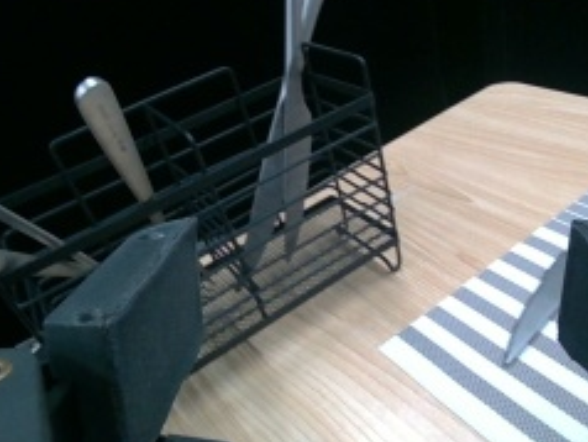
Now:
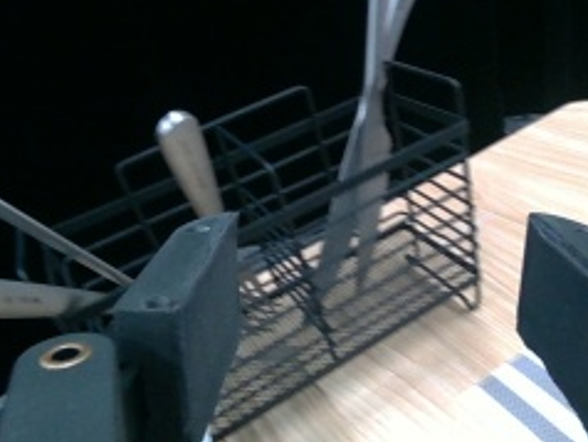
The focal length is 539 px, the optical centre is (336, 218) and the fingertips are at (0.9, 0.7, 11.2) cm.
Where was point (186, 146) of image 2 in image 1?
[102, 110]
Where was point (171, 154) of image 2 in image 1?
[89, 117]
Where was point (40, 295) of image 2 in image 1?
out of view
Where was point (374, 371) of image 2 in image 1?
[302, 328]
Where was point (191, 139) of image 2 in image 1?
[107, 103]
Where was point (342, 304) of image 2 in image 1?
[267, 265]
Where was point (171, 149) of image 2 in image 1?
[88, 112]
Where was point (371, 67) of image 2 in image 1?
[290, 49]
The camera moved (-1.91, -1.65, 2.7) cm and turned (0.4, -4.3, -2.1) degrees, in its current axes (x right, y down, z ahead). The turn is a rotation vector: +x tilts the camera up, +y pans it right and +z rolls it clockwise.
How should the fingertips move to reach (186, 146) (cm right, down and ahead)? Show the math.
Match in image 1: (102, 110)
Lens distortion: small
With the camera's turn undone = (102, 110) rotated by (-0.4, 4.3, 2.1) degrees = (153, 109)
Disparity in y = 109 - 146 = -37 px
Pixels from centre = 109 - 218 = -109 px
Depth = (focal length · move down - pixels from centre · move ahead) / disparity = (539 · (-1.65) - (-109) · 2.7) / (-37) = (-889.35 - (-294.3)) / (-37) = -595.05 / (-37) = 16.1 cm
Right of the camera = (x - centre x) · depth / focal length = (186 - 336) · 16.1 / 539 = -4.5 cm
Down from the camera = (y - centre y) · depth / focal length = (146 - 218) · 16.1 / 539 = -2.2 cm
From the fingertips = (right, down, depth) - fingertips = (-4.5, -2.2, 16.1) - (0.9, 0.7, 11.2) = (-5.4, -2.9, 4.9) cm
Between the fingers? no
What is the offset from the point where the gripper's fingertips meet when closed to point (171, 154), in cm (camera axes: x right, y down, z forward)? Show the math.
Match in image 1: (89, 117)
Lens distortion: small
With the camera's turn undone = (89, 117) rotated by (-0.4, 4.3, 2.1) degrees = (140, 116)
Disparity in y = 116 - 154 = -38 px
Pixels from centre = 116 - 218 = -102 px
Depth = (focal length · move down - pixels from centre · move ahead) / disparity = (539 · (-1.65) - (-102) · 2.7) / (-38) = (-889.35 - (-275.4)) / (-38) = -613.95 / (-38) = 16.2 cm
Right of the camera = (x - centre x) · depth / focal length = (171 - 336) · 16.2 / 539 = -5.0 cm
Down from the camera = (y - centre y) · depth / focal length = (154 - 218) · 16.2 / 539 = -1.9 cm
From the fingertips = (right, down, depth) - fingertips = (-5.0, -1.9, 16.2) - (0.9, 0.7, 11.2) = (-5.9, -2.6, 5.0) cm
Between the fingers? no
